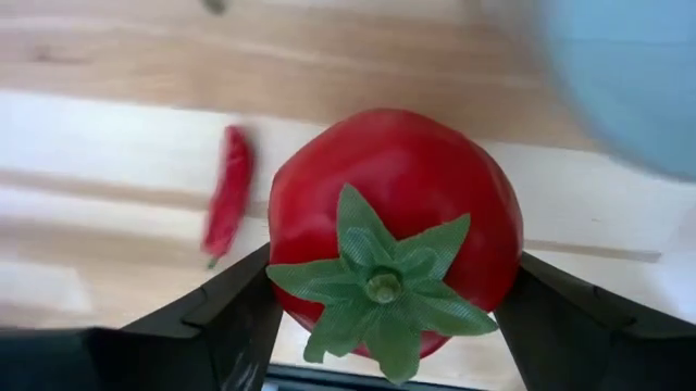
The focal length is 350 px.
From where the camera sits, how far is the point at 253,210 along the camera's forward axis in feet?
0.479

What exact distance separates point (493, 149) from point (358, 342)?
0.276ft

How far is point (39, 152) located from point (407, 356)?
16.0cm

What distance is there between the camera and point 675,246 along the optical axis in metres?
0.140

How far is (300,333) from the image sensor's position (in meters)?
0.184

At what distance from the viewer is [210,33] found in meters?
0.111

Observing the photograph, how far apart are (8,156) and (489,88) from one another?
0.616 feet

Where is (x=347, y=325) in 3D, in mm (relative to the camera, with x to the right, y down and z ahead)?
(-1, 28, 76)

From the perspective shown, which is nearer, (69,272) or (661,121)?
(661,121)

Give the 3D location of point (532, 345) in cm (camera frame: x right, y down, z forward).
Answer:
(4.1, 3.4, 8.0)

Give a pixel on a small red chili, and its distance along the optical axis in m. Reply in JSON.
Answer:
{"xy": [226, 192], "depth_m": 0.135}

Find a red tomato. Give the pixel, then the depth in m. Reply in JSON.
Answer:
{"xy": [394, 222], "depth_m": 0.073}

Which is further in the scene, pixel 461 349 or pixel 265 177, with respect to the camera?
pixel 461 349

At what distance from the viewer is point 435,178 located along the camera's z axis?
0.073m

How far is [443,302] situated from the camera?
0.241 feet

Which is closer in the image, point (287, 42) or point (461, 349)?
point (287, 42)

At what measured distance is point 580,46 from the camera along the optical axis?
4.13 inches

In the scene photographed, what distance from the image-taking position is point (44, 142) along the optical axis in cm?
13.7

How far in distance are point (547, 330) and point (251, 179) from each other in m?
0.109
